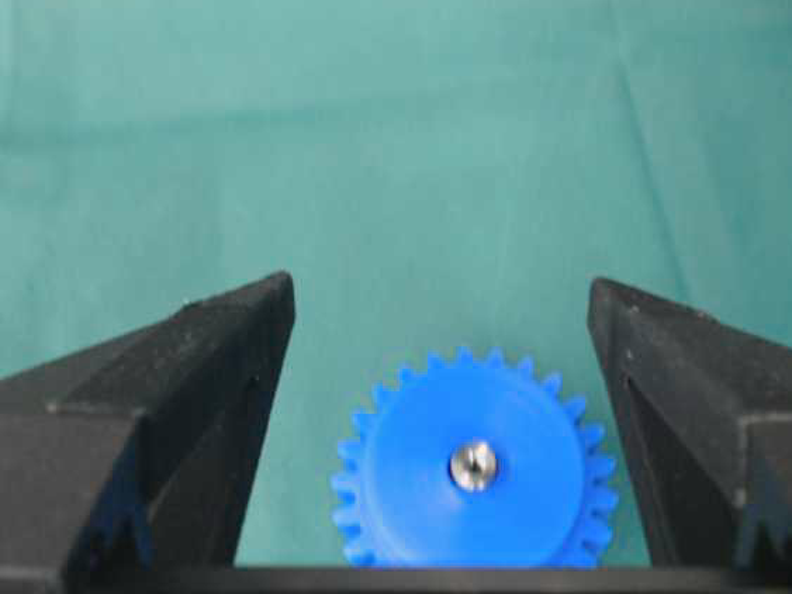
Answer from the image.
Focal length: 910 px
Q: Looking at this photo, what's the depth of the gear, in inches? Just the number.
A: 9.4
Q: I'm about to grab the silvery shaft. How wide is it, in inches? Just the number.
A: 0.5
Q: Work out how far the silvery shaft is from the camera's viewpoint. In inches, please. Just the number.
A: 9.4
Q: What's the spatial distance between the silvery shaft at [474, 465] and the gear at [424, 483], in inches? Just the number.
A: 0.6
